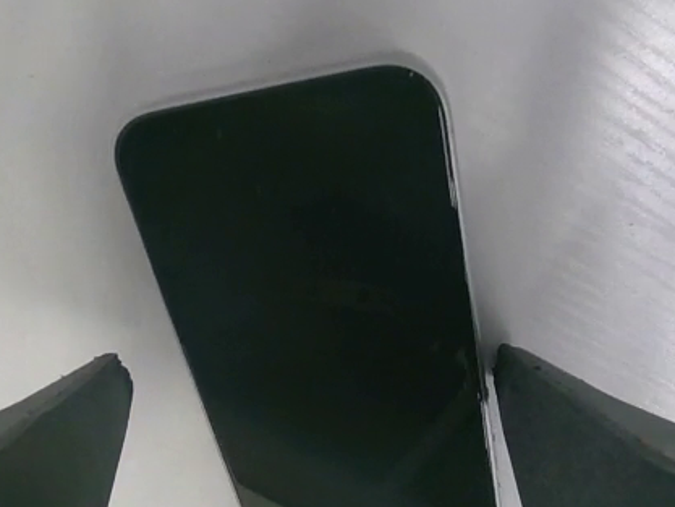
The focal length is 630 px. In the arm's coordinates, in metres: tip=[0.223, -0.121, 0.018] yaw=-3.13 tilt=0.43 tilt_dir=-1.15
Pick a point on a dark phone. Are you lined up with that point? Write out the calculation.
Dark phone: pixel (316, 328)
Going straight down, the gripper lands at: (313, 356)
Error right in the image ~ 0.001 m
Error up in the image ~ 0.008 m
Image right, in the arm's axes = (cos(yaw), sin(yaw)) = (cos(-3.13), sin(-3.13)) = (-1.000, -0.012)
Image up, in the arm's axes = (-sin(yaw), cos(yaw)) = (0.012, -1.000)
Move = error right * image right + error up * image up = 0.001 * (-1.000, -0.012) + 0.008 * (0.012, -1.000) = (-0.001, -0.008) m
New position = tip + move = (0.223, -0.121) + (-0.001, -0.008) = (0.222, -0.129) m
Distance to move = sqrt((-0.001)**2 + (-0.008)**2) = 0.008 m
Lined up (within 0.02 m)? 0.008 < 0.02, so yes
